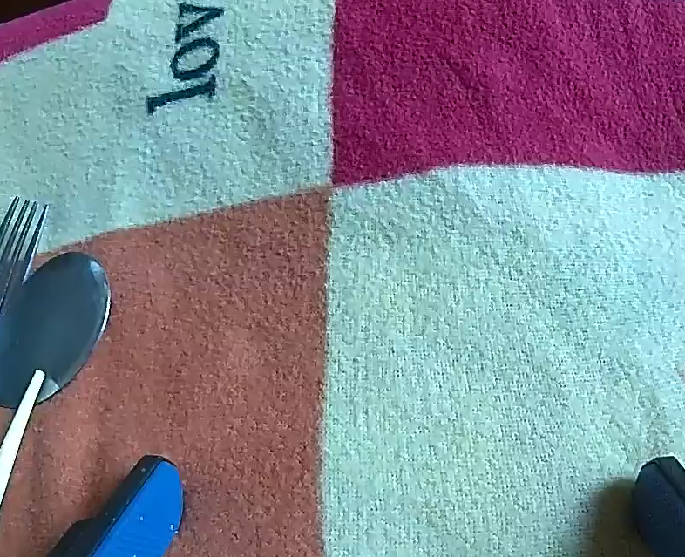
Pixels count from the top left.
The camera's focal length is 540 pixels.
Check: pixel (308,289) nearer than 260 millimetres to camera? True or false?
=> true
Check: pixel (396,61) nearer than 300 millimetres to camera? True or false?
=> true
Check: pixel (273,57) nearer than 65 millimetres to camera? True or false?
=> false
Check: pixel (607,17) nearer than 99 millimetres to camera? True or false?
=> false
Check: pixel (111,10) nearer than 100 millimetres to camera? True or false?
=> false
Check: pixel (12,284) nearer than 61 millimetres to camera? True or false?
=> false
